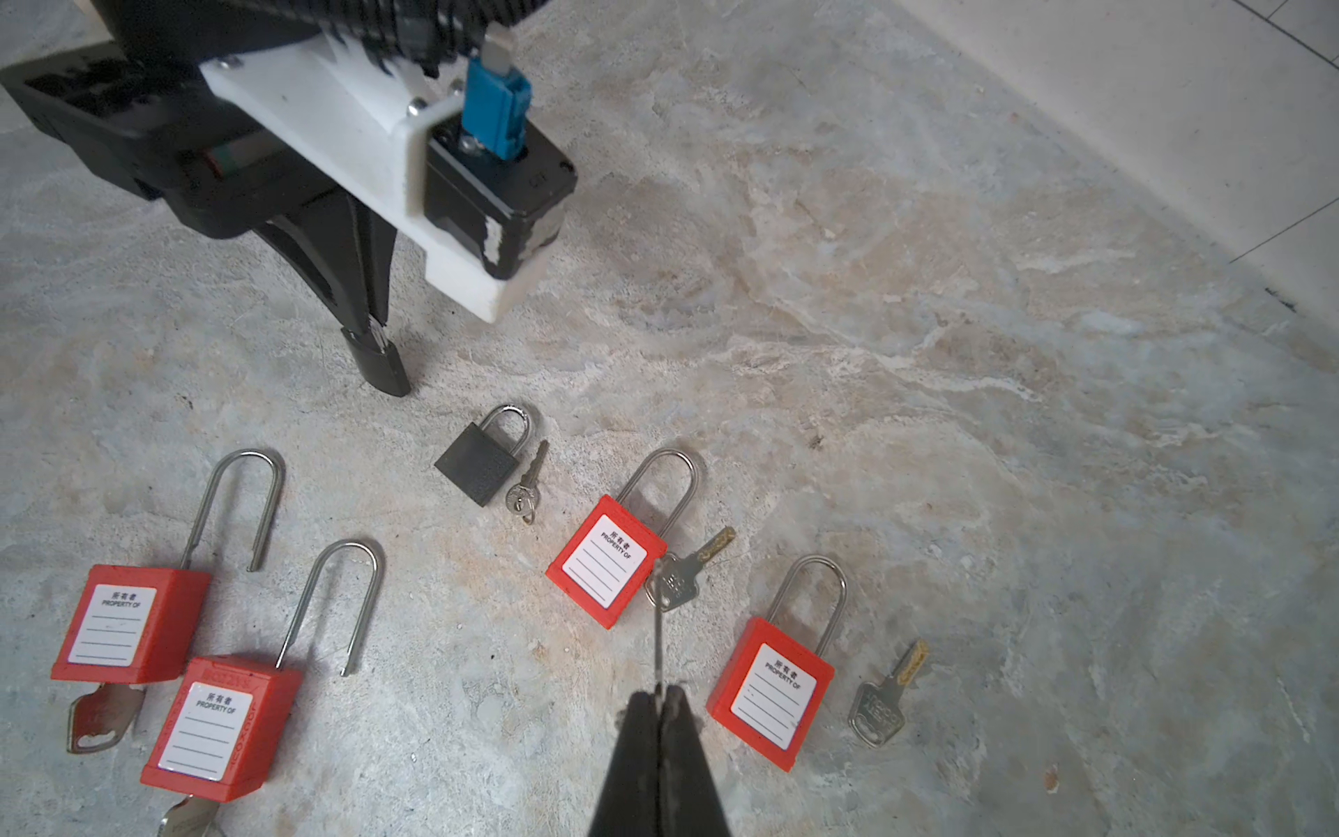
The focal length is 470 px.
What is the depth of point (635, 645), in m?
0.227
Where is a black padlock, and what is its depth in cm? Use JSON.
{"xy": [476, 463], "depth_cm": 23.9}
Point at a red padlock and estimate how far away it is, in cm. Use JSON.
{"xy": [774, 684], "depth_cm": 20.5}
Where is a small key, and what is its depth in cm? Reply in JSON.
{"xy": [523, 495], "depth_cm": 24.5}
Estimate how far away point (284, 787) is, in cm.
20.9
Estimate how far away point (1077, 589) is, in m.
0.239
